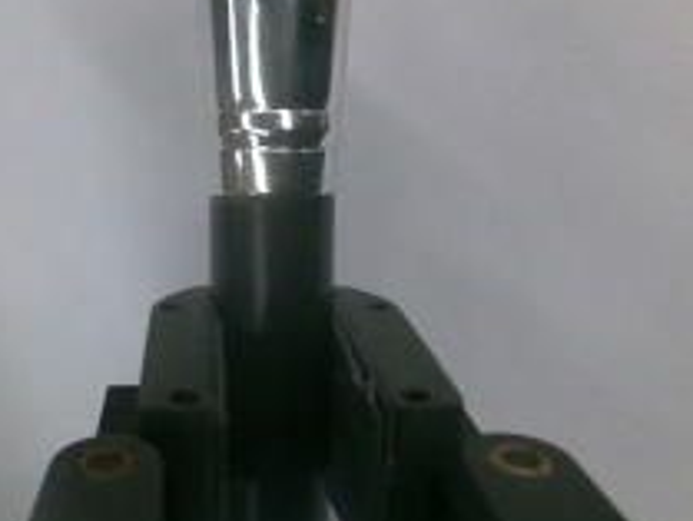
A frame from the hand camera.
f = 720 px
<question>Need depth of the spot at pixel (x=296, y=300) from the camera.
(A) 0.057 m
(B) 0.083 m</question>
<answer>(B)</answer>
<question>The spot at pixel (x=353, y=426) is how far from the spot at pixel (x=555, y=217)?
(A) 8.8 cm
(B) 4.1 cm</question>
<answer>(A)</answer>
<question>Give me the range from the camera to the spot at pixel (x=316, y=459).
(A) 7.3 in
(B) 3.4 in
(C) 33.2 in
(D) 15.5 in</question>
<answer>(B)</answer>
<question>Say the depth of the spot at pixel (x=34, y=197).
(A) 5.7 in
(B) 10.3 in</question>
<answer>(A)</answer>
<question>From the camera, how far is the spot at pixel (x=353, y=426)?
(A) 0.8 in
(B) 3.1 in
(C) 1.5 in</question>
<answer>(B)</answer>
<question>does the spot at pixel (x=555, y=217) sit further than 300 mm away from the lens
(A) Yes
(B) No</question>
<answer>(B)</answer>
